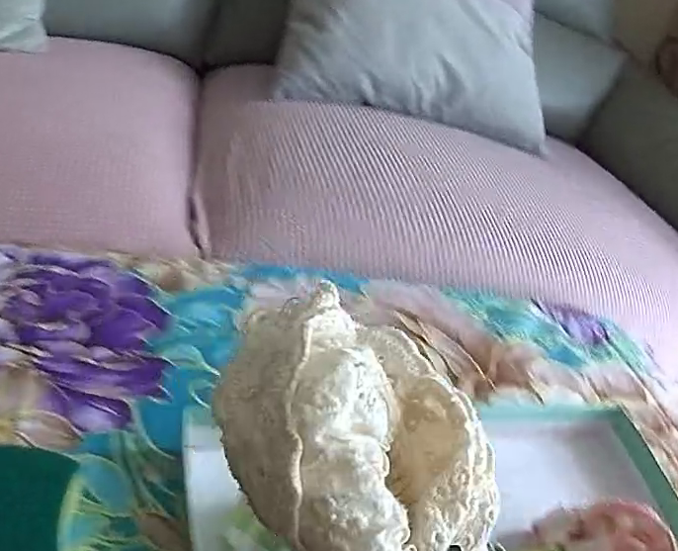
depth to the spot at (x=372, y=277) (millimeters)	514
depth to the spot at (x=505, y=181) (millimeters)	714
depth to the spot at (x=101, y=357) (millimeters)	327
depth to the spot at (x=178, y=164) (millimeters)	595
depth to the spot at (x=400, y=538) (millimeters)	88
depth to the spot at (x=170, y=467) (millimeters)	283
